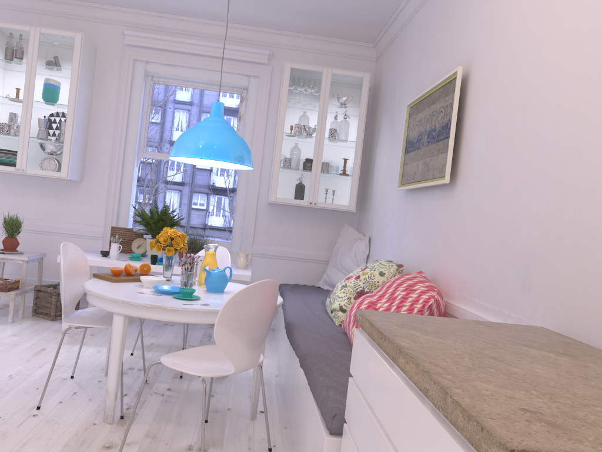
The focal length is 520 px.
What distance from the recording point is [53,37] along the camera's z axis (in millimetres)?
4617

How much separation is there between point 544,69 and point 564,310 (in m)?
0.95

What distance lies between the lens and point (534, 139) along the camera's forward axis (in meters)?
2.07

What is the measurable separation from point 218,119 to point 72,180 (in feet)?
7.32

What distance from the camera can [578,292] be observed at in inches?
66.7

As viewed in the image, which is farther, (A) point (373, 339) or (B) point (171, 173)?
(B) point (171, 173)

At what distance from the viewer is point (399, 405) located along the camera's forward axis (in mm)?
1183

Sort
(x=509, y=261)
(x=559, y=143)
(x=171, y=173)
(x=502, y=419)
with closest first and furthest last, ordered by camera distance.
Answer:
(x=502, y=419)
(x=559, y=143)
(x=509, y=261)
(x=171, y=173)

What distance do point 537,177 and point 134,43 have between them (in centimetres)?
418

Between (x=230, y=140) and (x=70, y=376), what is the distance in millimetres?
1749

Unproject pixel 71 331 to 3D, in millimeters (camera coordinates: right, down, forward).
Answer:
(-1855, 848, 4212)

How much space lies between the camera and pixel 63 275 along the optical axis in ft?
9.49

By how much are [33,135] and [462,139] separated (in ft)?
12.2

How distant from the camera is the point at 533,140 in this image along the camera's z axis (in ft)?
6.81

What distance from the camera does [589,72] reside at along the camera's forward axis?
176 cm

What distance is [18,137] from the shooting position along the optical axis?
15.1 feet

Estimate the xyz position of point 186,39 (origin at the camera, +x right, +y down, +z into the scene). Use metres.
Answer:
(-1.09, -1.78, 4.98)

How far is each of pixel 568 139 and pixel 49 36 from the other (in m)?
4.43

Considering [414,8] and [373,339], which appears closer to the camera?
[373,339]

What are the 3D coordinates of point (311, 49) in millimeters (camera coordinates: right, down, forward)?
(103, -1766, 5212)

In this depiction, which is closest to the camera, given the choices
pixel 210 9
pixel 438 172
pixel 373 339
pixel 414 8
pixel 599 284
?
pixel 373 339

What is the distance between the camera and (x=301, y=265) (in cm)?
527

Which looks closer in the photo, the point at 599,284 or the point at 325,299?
the point at 599,284
